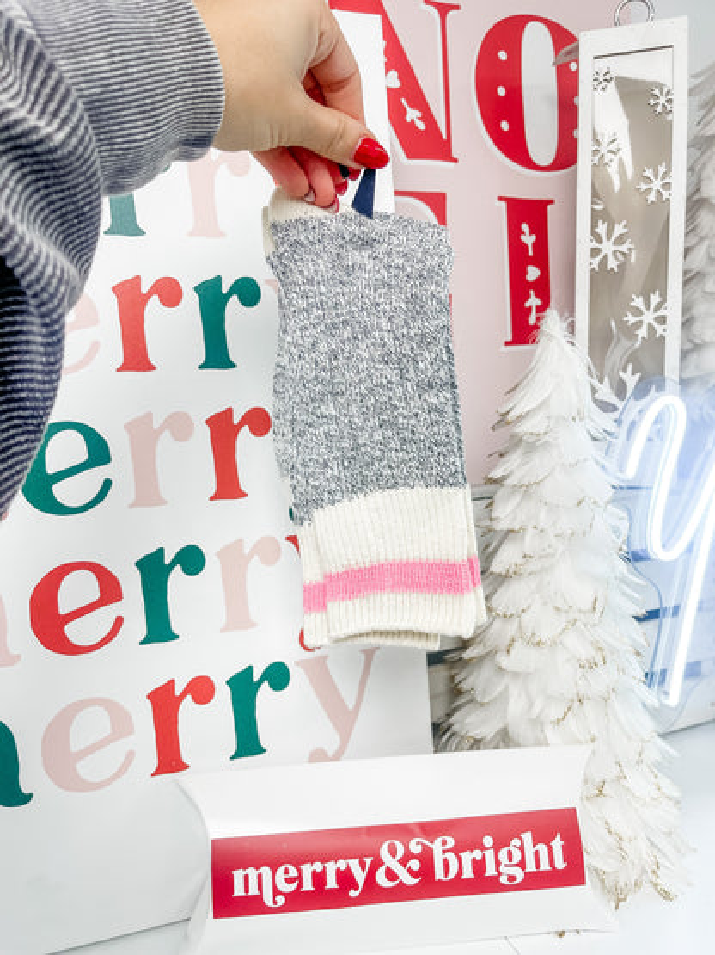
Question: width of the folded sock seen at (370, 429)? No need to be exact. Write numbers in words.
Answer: ten centimetres

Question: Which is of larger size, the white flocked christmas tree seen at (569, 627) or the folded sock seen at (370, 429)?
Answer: the white flocked christmas tree

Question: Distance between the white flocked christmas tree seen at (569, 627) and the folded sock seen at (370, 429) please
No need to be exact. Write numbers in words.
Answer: nineteen centimetres

